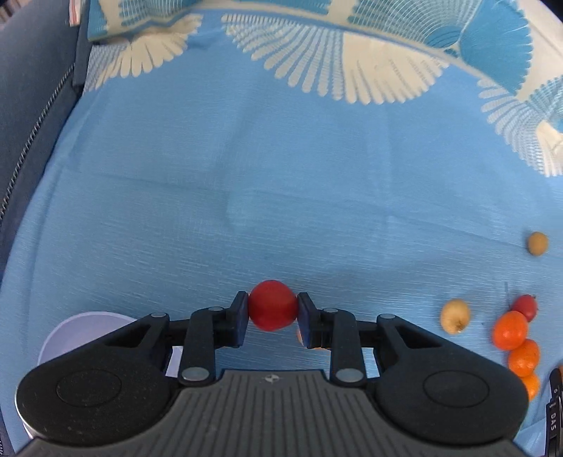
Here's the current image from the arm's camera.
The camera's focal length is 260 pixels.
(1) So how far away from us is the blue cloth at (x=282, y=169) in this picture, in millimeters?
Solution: Maybe 197 millimeters.
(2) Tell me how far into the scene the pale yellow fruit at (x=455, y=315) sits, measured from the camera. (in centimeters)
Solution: That's 15.4 centimeters.
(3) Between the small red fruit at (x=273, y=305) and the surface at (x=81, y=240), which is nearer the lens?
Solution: The small red fruit at (x=273, y=305) is closer to the camera.
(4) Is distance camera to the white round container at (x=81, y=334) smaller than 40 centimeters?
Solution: Yes
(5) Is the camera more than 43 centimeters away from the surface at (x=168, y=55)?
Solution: No
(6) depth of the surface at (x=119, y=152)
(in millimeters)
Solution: Approximately 200 millimeters.
